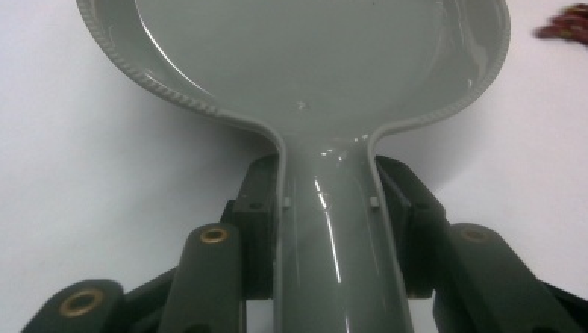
Query: How much distance separates the camera from the spot at (x=576, y=286)?
Result: 13.9cm
Query: Give me the depth of the spot at (x=21, y=61).
Result: 17.1cm
Query: Distance, the spot at (x=11, y=227) to the spot at (x=390, y=230)?
Result: 14.7cm
Query: From the camera, how far is the spot at (x=11, y=227)?
Result: 13.2cm
Query: does the spot at (x=406, y=32) exceed 20cm in distance from the camera
Answer yes or no.
Result: No
